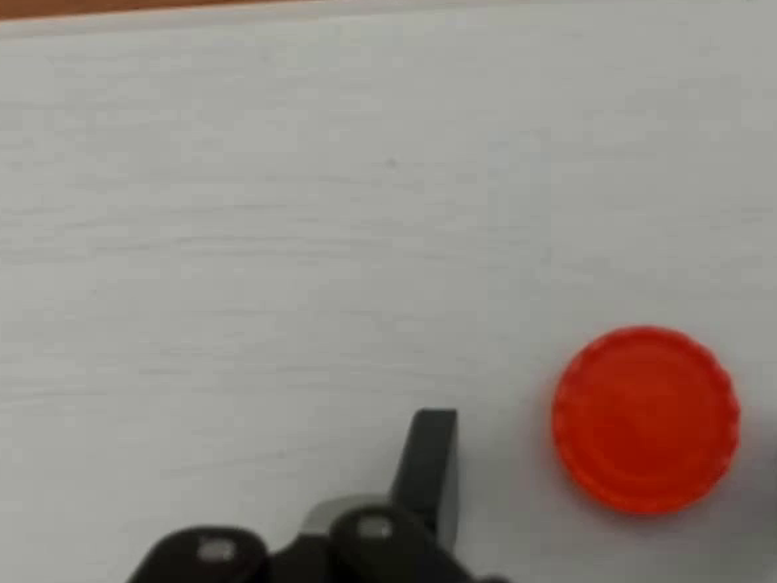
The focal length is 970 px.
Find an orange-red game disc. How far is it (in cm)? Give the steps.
Pixel: (641, 406)
Edge pixels: (551, 420), (739, 420)
Apparent size = 739 − 551 = 188 px
True size ≈ 3.2 cm
Distance = focal length × true size / apparent size = 970 × 3.2 / 188 = 16.5 cm
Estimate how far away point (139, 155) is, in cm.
17.4
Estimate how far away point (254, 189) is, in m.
0.174
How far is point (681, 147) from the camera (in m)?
0.175
